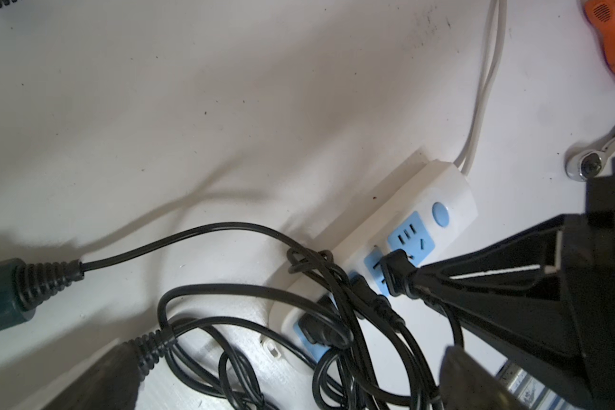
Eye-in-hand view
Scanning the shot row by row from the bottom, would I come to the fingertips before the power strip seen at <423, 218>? yes
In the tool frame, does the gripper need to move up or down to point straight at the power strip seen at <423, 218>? down
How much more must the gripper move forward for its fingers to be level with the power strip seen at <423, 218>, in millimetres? 144
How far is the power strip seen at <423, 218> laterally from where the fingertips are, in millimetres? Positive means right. +105
